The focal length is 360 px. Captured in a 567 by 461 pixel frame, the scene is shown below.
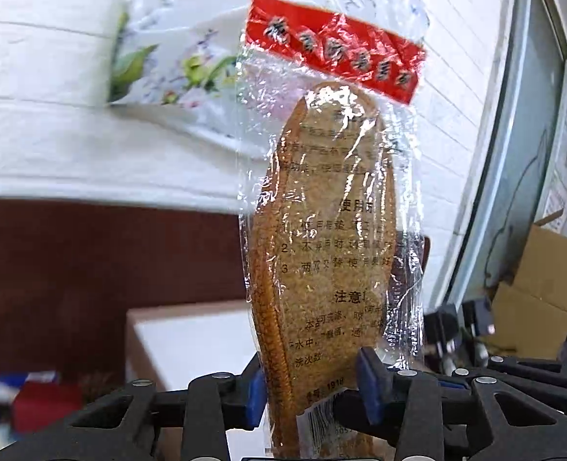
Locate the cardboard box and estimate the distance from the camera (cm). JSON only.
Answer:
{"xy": [186, 337], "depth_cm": 41.3}

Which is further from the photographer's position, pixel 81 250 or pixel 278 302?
pixel 81 250

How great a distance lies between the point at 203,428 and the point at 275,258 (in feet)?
0.20

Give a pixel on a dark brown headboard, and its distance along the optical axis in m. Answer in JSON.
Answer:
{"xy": [79, 274], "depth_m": 0.338}

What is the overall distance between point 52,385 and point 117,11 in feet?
1.28

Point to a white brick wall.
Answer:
(6, 128)

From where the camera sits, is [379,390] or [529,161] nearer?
[379,390]

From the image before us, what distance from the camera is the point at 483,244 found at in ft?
3.51

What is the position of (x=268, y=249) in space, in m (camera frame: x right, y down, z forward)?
(-0.005, 0.006, 0.119)

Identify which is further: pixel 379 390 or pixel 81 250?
pixel 81 250

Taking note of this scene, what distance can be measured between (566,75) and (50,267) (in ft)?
7.03

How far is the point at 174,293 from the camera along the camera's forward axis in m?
0.42

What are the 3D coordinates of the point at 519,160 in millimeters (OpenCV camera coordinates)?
(869, -286, 1135)

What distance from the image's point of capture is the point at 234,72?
37.5cm

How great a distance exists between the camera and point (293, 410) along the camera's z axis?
11.5 cm

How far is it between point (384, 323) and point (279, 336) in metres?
0.04

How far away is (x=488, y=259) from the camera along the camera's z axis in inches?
45.59

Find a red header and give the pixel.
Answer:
(333, 46)

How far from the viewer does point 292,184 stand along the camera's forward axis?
0.400 feet

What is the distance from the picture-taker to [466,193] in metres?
0.91

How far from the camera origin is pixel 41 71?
0.27 meters
